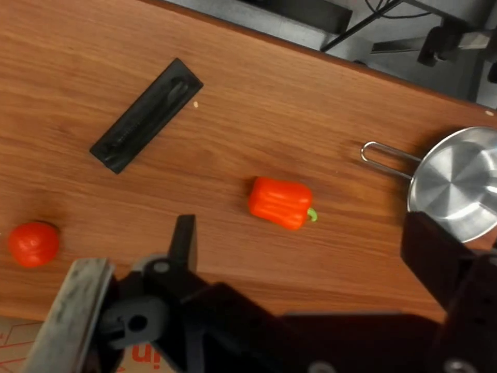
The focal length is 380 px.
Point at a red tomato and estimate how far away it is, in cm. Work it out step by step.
Position in the image: (33, 236)
Opposite edges: (29, 222), (39, 265)
Size in the image = √((39 − 29)² + (265 − 222)²) = 44 px
Real size ≈ 4.1 cm
Distance = focal length × real size ÷ size in the image = 380 × 4.1 ÷ 44 = 35.4 cm
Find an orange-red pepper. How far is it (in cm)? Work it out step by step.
Position in the image: (280, 198)
Opposite edges: (251, 192), (315, 213)
Size in the image = √((315 − 251)² + (213 − 192)²) = 67 px
Real size ≈ 7.0 cm
Distance = focal length × real size ÷ size in the image = 380 × 7.0 ÷ 67 = 39.7 cm
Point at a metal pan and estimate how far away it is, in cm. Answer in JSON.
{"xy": [468, 172], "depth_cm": 42.3}
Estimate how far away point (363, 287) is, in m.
0.46
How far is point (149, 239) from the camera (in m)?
0.40
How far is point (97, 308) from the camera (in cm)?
9.5
